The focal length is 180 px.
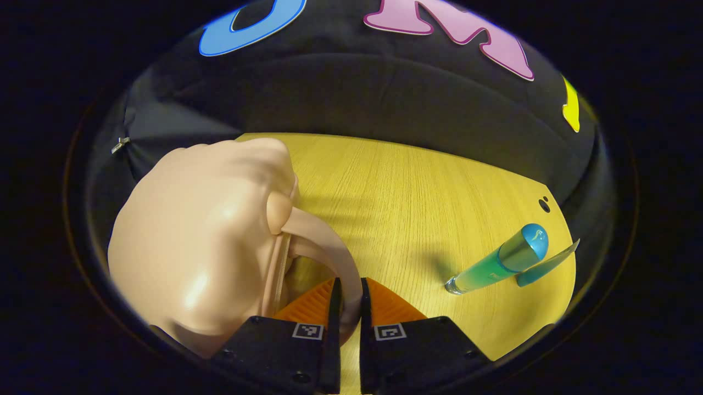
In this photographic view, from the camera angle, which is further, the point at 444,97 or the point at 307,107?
the point at 307,107

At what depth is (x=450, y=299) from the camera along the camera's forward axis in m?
0.175

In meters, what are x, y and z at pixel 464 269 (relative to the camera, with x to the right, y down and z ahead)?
(0.161, 0.114, 0.207)

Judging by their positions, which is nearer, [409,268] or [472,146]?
[409,268]

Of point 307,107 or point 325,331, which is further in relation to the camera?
point 307,107

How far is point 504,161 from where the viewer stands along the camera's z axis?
0.348m

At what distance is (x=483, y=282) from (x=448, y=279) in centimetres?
8.0

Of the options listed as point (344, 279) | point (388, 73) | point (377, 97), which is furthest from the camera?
point (377, 97)

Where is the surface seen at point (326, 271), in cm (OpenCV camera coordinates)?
(-3.6, 10.0, 20.4)

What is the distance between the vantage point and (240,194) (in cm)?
9.7

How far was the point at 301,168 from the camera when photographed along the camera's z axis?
0.357 meters

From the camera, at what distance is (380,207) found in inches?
11.38

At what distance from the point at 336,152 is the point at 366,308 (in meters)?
0.366

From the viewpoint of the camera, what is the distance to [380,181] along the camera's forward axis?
33.3cm

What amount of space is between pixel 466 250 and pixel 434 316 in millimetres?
127

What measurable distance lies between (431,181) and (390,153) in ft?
0.411

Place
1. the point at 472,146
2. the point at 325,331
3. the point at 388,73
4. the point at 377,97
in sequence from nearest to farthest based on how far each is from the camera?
1. the point at 325,331
2. the point at 388,73
3. the point at 377,97
4. the point at 472,146

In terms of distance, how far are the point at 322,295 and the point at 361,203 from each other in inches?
7.98

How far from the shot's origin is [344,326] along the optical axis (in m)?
0.093

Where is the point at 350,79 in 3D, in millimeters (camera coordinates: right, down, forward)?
(-10, -265, 264)

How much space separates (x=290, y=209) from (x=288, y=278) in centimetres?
13.5

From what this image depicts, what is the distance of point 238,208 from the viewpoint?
9.2cm

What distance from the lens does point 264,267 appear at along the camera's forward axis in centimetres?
10.5
